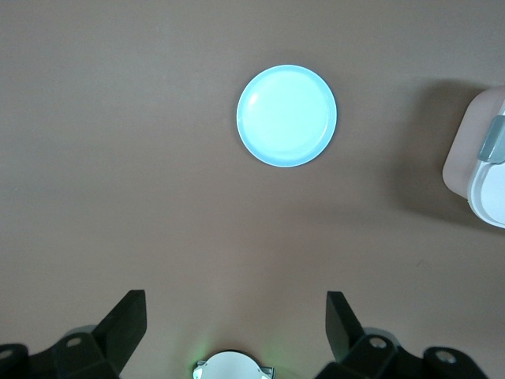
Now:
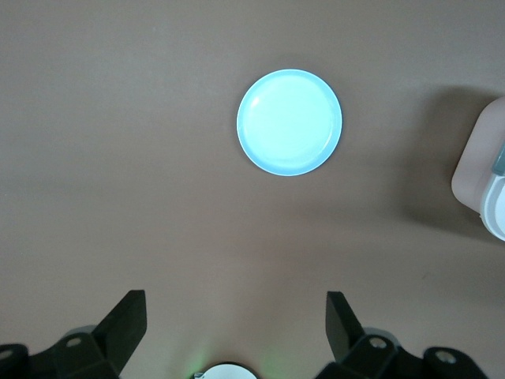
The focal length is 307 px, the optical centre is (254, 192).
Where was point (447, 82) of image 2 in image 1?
[436, 76]
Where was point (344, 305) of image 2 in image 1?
on the gripper
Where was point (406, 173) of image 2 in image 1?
[399, 163]
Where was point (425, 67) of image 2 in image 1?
[415, 62]
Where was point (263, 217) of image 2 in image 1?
[262, 207]
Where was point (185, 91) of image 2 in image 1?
[187, 87]
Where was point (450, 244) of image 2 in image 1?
[442, 232]
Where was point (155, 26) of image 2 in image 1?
[158, 25]
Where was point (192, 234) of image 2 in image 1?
[195, 225]
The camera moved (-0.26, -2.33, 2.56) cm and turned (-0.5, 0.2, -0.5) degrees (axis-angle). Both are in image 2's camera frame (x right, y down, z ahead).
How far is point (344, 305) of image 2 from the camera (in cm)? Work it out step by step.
Match in image 1: it moves with the camera, so can't triangulate
Depth ≈ 13.4 cm
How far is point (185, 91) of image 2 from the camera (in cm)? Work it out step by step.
Match in image 1: (187, 87)
Lens distortion: small
With the camera's turn undone = (187, 87) rotated by (0.5, -0.2, 0.5) degrees = (187, 83)
Parallax in y = 83 - 91 = -8 px, too small to triangulate
Depth ≈ 55.9 cm
